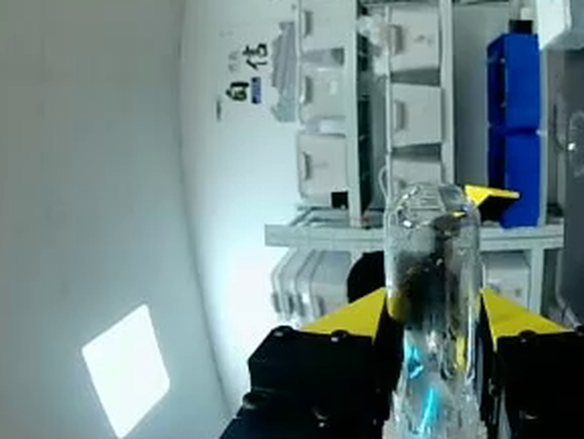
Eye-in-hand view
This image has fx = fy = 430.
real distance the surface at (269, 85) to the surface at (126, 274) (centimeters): 139
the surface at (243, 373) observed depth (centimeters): 314
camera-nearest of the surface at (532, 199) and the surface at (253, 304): surface at (532, 199)
